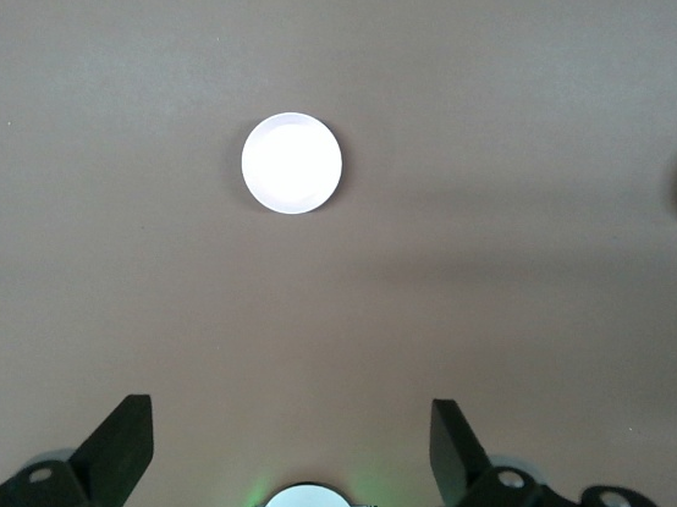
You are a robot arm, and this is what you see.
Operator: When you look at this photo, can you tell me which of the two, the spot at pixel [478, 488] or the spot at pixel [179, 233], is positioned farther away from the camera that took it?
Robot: the spot at pixel [179, 233]
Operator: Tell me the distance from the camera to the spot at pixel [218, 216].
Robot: 24.4in
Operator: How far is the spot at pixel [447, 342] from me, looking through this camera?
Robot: 26.5in
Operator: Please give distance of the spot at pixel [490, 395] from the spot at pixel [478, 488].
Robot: 25.0in
